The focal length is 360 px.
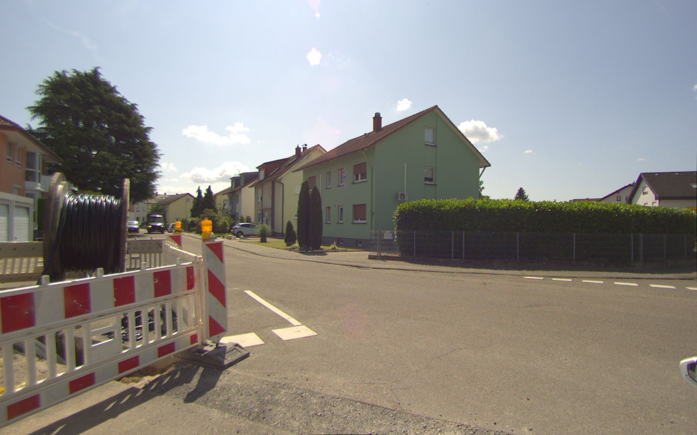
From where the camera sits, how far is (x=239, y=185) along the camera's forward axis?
53.0 metres

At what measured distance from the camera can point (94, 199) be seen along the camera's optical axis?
3074cm

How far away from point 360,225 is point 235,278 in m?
15.8

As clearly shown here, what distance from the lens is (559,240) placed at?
46.7 feet

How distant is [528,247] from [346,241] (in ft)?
45.7

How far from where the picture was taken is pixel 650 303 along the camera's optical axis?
652 cm

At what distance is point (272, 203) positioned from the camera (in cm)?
4119

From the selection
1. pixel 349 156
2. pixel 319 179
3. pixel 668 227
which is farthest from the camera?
pixel 319 179

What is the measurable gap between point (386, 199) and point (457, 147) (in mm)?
7917

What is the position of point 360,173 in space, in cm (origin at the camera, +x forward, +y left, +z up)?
(2498, -63, 312)

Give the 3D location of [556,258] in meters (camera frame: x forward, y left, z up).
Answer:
(13.91, -7.98, -1.44)

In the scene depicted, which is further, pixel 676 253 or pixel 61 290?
pixel 676 253

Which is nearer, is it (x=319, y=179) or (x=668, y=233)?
(x=668, y=233)

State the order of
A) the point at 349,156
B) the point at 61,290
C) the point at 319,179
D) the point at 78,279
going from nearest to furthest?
the point at 61,290 < the point at 78,279 < the point at 349,156 < the point at 319,179

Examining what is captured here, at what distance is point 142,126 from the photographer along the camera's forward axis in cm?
4567

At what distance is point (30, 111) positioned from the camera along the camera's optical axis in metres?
42.7

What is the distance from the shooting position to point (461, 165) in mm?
27492

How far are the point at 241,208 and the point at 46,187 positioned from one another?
47764mm

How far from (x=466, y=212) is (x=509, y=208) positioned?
173cm

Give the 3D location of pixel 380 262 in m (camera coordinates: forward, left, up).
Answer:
(13.41, -1.12, -1.55)

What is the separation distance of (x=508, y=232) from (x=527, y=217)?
96 cm

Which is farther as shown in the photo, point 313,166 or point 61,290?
point 313,166

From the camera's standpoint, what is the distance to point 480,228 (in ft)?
47.0
